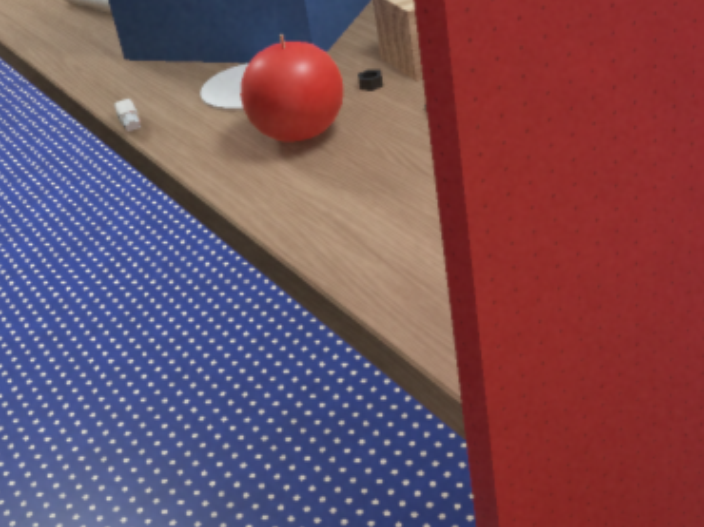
Query: How far away does the spot at pixel (x=293, y=261) sit from the point where this was shot? I need it in centimetres. Digits only.
Result: 68.5
Query: Using depth, how far is the spot at pixel (x=234, y=67) from the spot at pixel (x=491, y=429)? I need it in centimetres. Digits only.
Result: 51.0
Query: Estimate the true distance between the spot at pixel (x=670, y=19) and the spot at pixel (x=324, y=103). I need it in centimetres. Digits only.
Result: 34.0
Query: For the spot at pixel (x=670, y=19) and the spot at pixel (x=324, y=103), which is farther from the camera?
Result: spot at pixel (x=324, y=103)
Query: For the spot at pixel (x=234, y=67) and the spot at pixel (x=491, y=429), which is farther from the camera?
Result: spot at pixel (x=234, y=67)
Query: At what distance from the camera does the spot at pixel (x=120, y=16) appear? I need it in centimetres. Digits only.
Result: 96.9
